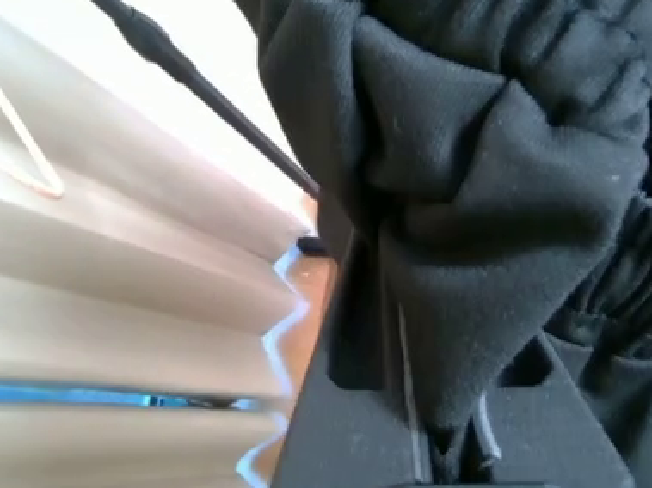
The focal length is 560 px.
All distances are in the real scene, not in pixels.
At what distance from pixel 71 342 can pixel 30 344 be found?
6.4 centimetres

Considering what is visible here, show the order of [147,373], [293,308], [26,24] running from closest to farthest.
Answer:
[26,24], [147,373], [293,308]

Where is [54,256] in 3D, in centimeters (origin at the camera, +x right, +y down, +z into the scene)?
(-38.4, 1.9, 83.3)

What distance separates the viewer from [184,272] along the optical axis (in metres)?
1.040

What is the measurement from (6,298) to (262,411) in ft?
2.170

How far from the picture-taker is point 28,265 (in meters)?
0.809

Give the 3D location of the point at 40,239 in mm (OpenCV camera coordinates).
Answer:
(-385, -6, 795)

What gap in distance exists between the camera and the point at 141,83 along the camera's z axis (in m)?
0.905

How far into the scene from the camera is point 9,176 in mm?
723

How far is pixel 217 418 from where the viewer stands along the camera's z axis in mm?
1145

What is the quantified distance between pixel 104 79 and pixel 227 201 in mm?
383

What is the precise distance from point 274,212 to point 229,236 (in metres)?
0.145

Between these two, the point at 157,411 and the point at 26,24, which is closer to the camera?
the point at 26,24

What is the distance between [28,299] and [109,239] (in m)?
0.140

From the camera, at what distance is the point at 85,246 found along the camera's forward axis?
0.853 meters

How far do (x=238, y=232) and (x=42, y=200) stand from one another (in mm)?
511

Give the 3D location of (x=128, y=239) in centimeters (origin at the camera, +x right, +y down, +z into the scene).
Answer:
(-30.5, -0.6, 90.4)

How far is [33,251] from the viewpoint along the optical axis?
801 millimetres

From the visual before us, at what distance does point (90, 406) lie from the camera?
870mm

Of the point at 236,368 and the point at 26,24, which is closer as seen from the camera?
the point at 26,24

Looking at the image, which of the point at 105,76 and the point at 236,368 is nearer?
the point at 105,76

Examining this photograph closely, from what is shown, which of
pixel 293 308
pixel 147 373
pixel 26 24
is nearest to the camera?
pixel 26 24

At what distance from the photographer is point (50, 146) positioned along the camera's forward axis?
81.0 cm
